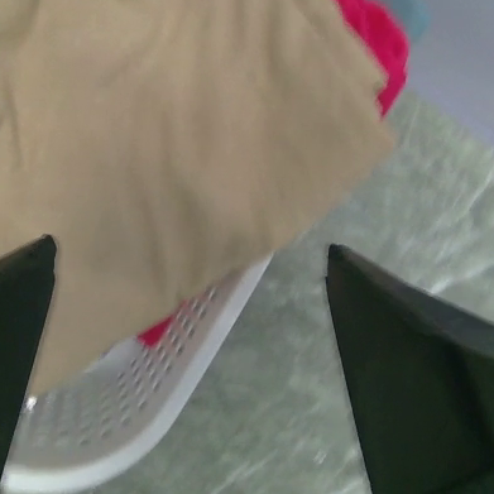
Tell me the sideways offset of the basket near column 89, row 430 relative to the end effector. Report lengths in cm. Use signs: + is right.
-5.9
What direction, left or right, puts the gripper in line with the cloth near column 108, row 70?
left
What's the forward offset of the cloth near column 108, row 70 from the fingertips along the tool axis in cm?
10.6
